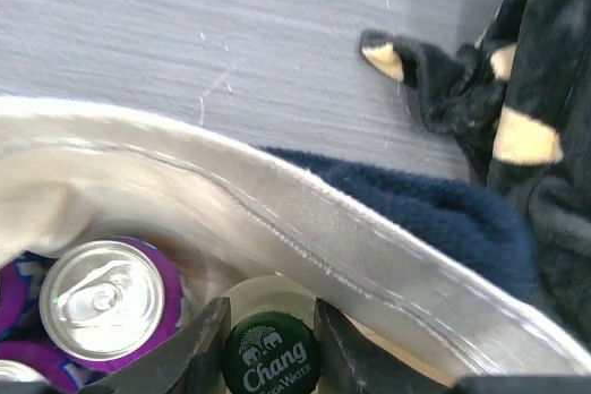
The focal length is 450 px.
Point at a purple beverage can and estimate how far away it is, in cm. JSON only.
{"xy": [117, 298], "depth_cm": 19.7}
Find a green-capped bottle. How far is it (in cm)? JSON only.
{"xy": [273, 354], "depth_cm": 12.1}
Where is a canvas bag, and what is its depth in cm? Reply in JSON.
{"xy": [257, 207], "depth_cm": 9.2}
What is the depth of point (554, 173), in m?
0.27
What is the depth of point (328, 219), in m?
0.08
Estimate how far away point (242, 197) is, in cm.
9.2
